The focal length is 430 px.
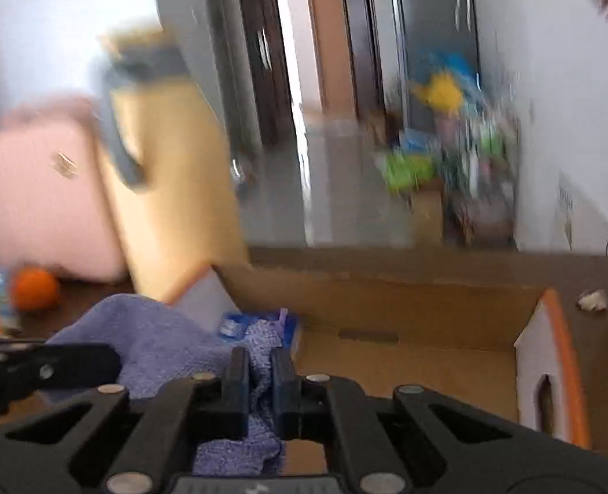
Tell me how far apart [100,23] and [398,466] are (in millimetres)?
3108

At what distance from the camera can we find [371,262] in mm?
532

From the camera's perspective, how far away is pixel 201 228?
430mm

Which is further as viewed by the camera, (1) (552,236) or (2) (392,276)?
(1) (552,236)

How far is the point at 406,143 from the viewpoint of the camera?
110.13 inches

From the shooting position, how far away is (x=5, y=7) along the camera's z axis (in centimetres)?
240.3

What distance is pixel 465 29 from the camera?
2437mm

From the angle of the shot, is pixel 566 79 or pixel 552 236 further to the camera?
pixel 552 236

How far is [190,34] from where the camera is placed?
9.115ft

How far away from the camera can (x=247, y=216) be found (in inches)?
108.88

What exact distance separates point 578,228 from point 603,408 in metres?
1.01

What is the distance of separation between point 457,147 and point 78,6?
2.61 meters

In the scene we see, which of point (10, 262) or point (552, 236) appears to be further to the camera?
point (552, 236)

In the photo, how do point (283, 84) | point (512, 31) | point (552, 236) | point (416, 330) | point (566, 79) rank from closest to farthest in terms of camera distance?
point (416, 330) < point (566, 79) < point (552, 236) < point (512, 31) < point (283, 84)

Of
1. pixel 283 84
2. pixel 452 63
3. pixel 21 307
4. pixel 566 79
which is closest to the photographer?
pixel 21 307

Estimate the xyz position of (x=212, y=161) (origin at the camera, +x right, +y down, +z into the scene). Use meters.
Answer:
(-0.092, -0.087, 0.423)

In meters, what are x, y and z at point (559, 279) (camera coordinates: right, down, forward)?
(0.309, 0.037, 0.452)

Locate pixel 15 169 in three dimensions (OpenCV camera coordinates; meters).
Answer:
(-0.379, -0.106, 0.471)

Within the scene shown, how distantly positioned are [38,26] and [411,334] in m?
3.38

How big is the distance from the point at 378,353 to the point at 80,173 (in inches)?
15.39

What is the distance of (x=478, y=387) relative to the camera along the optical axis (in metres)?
0.33

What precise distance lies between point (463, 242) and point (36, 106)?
6.334 feet

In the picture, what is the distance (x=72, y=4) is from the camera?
2337 millimetres
